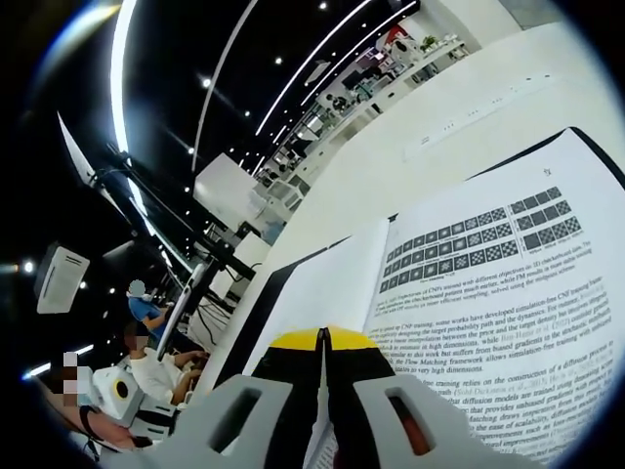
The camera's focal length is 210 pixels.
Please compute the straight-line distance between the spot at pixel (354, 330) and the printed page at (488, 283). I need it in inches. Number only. 3.5
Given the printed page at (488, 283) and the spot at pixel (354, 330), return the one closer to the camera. printed page at (488, 283)
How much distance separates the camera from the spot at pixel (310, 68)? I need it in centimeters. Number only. 431.1
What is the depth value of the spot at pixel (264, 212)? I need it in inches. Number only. 155.3
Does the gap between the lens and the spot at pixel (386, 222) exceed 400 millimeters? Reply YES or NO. NO
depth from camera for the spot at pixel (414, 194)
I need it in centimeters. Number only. 18.6
